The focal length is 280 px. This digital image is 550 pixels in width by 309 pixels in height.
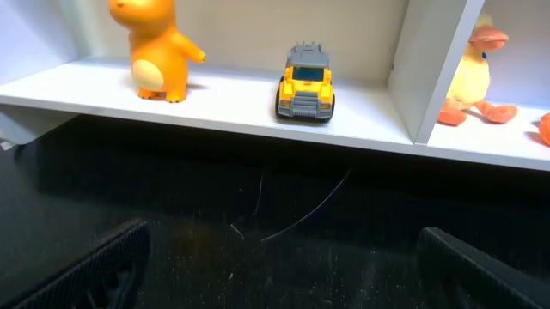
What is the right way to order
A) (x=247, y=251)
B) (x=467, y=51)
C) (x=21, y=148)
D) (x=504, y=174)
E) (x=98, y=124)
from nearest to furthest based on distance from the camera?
1. (x=247, y=251)
2. (x=467, y=51)
3. (x=504, y=174)
4. (x=21, y=148)
5. (x=98, y=124)

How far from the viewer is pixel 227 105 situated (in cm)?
34.6

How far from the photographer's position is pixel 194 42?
46.8 cm

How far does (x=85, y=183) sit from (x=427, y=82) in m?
0.41

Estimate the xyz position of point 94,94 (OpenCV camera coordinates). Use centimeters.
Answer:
(-22.7, -7.9, 36.1)

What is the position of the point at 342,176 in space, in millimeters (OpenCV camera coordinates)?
(100, 29, 379)

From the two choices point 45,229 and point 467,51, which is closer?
point 45,229

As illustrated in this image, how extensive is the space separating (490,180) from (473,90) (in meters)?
0.14

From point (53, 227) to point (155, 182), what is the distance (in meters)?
0.11

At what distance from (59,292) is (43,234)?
0.968 ft

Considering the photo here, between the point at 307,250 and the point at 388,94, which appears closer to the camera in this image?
the point at 307,250

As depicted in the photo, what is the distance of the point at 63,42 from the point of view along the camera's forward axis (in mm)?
458

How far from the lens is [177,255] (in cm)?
26.8

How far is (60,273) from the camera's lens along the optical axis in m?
0.06

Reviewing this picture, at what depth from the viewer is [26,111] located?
0.41m

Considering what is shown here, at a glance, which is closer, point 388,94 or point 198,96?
point 198,96

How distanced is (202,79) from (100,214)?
232 millimetres

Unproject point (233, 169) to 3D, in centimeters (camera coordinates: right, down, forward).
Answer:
(-4.9, 2.0, 38.6)

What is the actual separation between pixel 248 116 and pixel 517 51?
35.3cm

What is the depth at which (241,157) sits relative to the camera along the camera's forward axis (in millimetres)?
411

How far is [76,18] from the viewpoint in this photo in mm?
474

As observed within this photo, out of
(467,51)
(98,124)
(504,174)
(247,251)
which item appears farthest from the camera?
(98,124)

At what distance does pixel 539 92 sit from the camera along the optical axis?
0.38 meters
